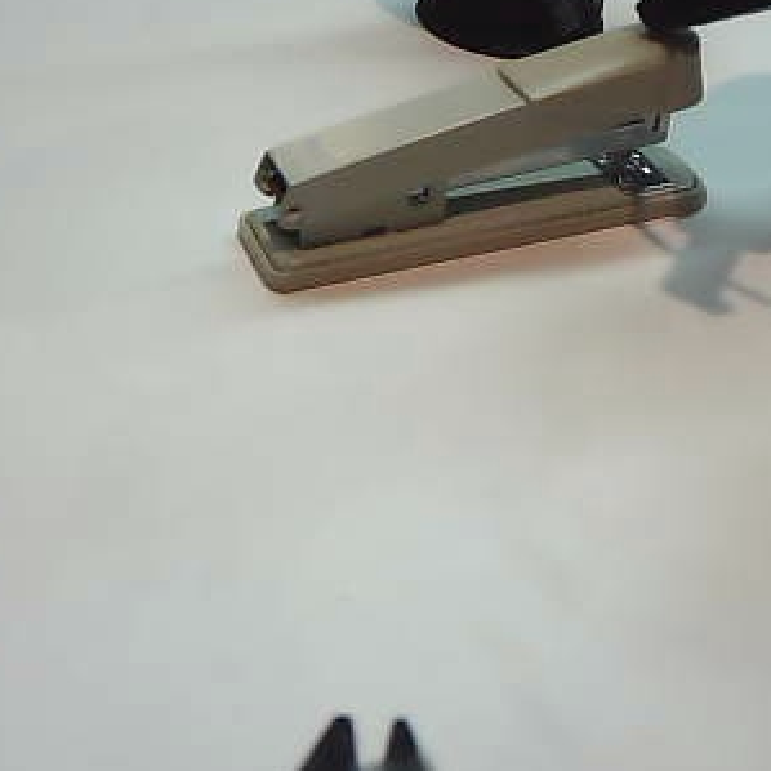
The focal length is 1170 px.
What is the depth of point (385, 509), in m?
0.282
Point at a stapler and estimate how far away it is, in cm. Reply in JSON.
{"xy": [537, 150], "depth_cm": 36.6}
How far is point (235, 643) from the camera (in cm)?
24.9
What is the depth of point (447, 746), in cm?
23.4
